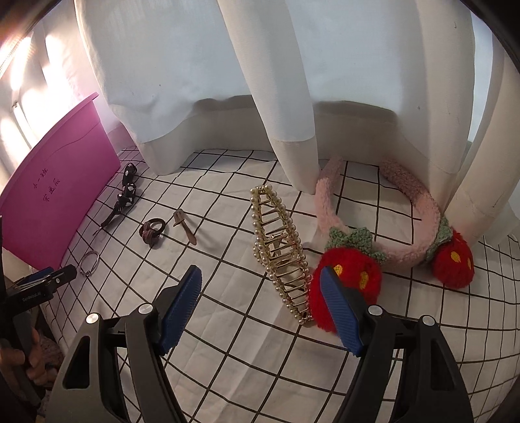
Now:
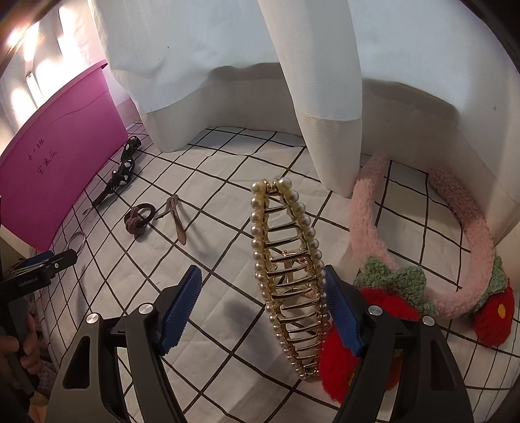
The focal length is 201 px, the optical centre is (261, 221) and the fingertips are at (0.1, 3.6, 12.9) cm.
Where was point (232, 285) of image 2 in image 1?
[238, 266]
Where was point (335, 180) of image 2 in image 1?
[302, 182]
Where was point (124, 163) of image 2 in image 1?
[127, 187]
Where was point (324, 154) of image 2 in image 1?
[291, 165]
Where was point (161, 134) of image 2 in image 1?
[158, 160]
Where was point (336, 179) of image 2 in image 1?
[303, 182]
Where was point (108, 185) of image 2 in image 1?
[115, 208]
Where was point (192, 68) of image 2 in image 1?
[180, 102]
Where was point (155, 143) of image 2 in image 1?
[151, 168]
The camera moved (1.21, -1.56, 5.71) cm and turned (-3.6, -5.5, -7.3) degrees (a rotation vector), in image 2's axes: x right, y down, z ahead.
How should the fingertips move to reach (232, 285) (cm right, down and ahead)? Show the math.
In image 1: (238, 266)
Lens distortion: small
With the camera's turn undone = (238, 266) rotated by (3.6, 5.5, 7.3) degrees = (253, 251)
Disparity in y = 251 − 285 = -34 px
Pixels from centre = 251 − 221 = 30 px
Depth = (focal length × move down − pixels from centre × move ahead) ÷ disparity = (201 × (-1.56) − 30 × 5.71) ÷ (-34) = (-313.56 − 171.3) ÷ (-34) = -484.86 ÷ (-34) = 14.3 cm
Right of the camera ≈ -2.1 cm
Down from the camera ≈ 4.8 cm
Offset = (right, down, depth) − fingertips = (-2.1, 4.8, 14.3) − (0.1, 3.6, 12.9) = (-2.2, 1.2, 1.4) cm
If I closed now, would that point be between the fingertips? maybe
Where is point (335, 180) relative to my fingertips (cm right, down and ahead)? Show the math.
In image 1: (302, 182)
Lens distortion: small
With the camera's turn undone = (302, 182) rotated by (3.6, 5.5, 7.3) degrees = (329, 175)
Disparity in x = 329 − 335 = -6 px, too small to triangulate
Depth ≈ 15.4 cm
Right of the camera ≈ 6.1 cm
Down from the camera ≈ -3.4 cm
Offset = (right, down, depth) − fingertips = (6.1, -3.4, 15.4) − (0.1, 3.6, 12.9) = (6.0, -7.0, 2.5) cm
If I closed now, would that point be between the fingertips? no
